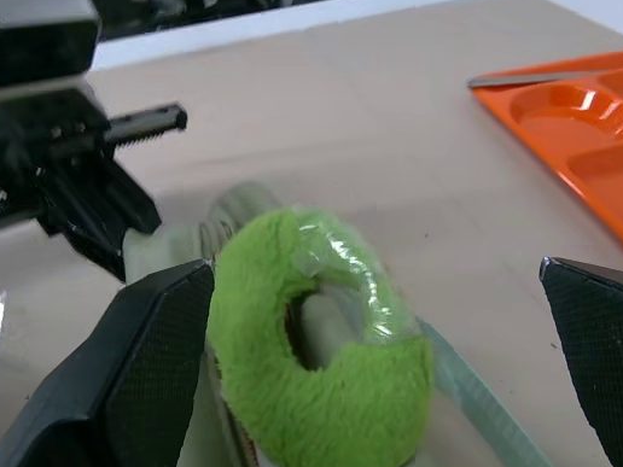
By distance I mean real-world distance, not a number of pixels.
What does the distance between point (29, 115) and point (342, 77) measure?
42.8cm

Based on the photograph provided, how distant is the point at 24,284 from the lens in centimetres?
36.7

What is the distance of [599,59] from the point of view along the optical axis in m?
0.526

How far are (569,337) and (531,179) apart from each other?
0.340 metres

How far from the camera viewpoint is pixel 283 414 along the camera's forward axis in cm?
11.1

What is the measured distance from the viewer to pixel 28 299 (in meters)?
0.356

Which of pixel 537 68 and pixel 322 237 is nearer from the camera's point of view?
pixel 322 237

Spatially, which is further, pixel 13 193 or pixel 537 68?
pixel 537 68

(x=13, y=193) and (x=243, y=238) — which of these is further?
(x=13, y=193)

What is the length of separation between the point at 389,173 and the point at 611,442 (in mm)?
354

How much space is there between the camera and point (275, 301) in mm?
122

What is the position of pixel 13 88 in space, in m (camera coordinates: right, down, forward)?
(-0.113, -0.055, 0.184)

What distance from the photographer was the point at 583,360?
84 mm

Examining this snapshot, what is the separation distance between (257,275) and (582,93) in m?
0.468

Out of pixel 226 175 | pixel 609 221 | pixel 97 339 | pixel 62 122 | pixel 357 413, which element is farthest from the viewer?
pixel 226 175

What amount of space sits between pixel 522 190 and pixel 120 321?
1.232 feet

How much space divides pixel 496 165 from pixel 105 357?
40.2 centimetres

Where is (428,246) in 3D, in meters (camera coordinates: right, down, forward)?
(0.087, 0.010, 0.351)

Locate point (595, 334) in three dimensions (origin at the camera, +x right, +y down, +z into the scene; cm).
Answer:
(5.0, 1.8, 8.0)

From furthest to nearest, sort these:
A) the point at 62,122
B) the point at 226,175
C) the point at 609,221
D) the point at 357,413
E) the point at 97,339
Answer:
1. the point at 226,175
2. the point at 609,221
3. the point at 62,122
4. the point at 357,413
5. the point at 97,339

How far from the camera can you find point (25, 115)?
189 millimetres

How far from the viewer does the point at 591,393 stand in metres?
0.082

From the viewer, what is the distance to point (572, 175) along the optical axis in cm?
37.1
